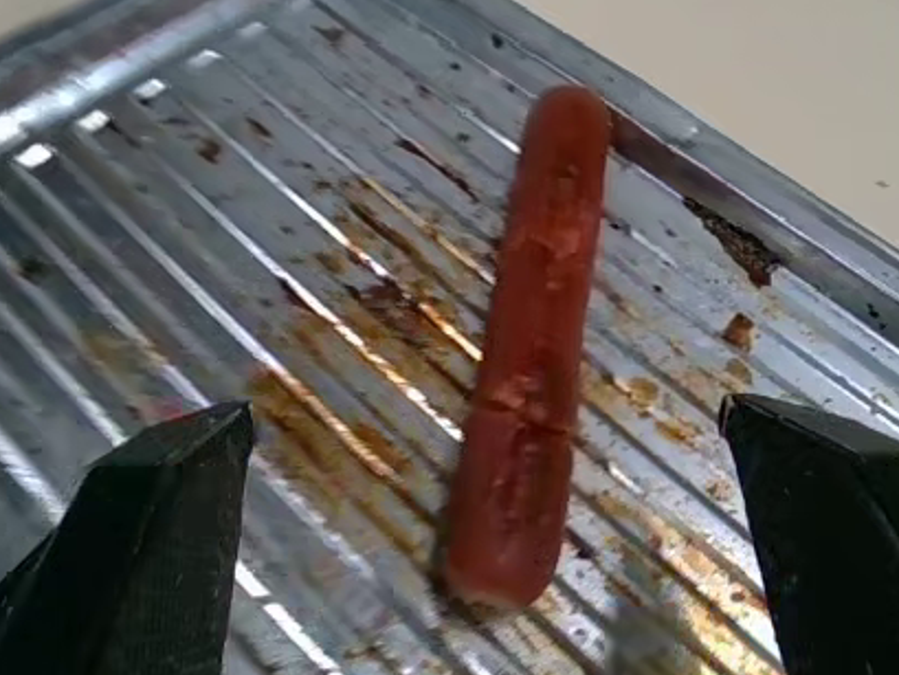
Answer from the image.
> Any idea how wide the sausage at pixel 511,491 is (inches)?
0.6 in
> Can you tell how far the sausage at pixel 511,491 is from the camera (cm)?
12.3 cm
